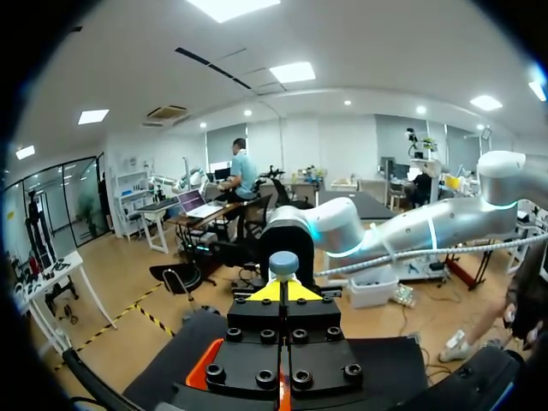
Query: distance the point at [198, 201] and the point at [350, 262]
A: 1.98 m B: 3.49 m
Result: A
Query: How far is the point at [139, 282] from me, looking through this camera?
A: 1.69 m B: 3.22 m
Result: A
Query: Along the viewing direction, how far away is the point at [408, 185]?
A: 0.74 m B: 1.61 m C: 3.50 m D: 7.58 m
Result: C
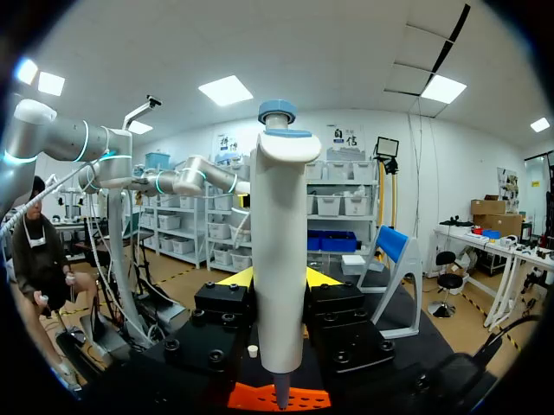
Query: distance the point at [220, 120] and the point at [359, 284]
A: 3.46 m B: 1.90 m C: 11.55 m D: 6.32 m
Result: A
Query: How far is the point at [428, 124] from me, looking through this camera?
A: 0.69 m B: 1.22 m C: 2.15 m D: 0.39 m
Result: C
Query: Along the viewing direction, how far away is the point at [215, 145]?
A: 1.71 m B: 0.93 m C: 0.50 m D: 3.18 m
Result: D
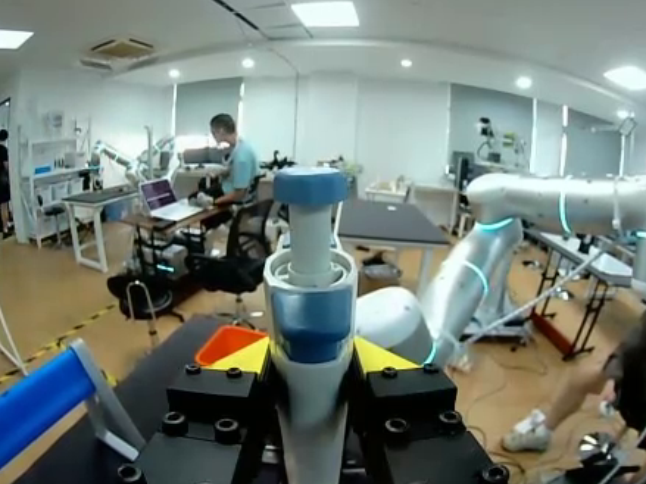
Query: distance the point at [171, 236] and the point at [62, 139]
A: 2.61 m B: 3.95 m
Result: A
Query: How far is the point at [483, 349] from me, looking through this camera?
A: 3.73 m B: 1.96 m
Result: B
Query: Along the viewing direction, how far away is the point at [239, 166]?
A: 3.85 m B: 5.95 m C: 2.50 m D: 1.62 m
Result: C
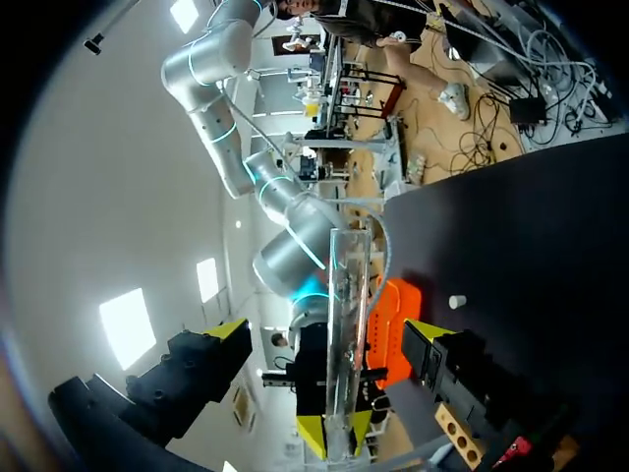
Query: distance the point at [219, 247] and the point at [249, 210]
A: 0.87 m B: 1.88 m C: 0.41 m
Result: B
Query: How far is the point at [232, 265] from me, looking through this camera?
A: 1.77 m B: 3.86 m
Result: B
Query: Along the viewing direction, how far away is the point at [249, 210]?
A: 2.70 m B: 9.56 m C: 18.00 m D: 5.08 m
Result: D
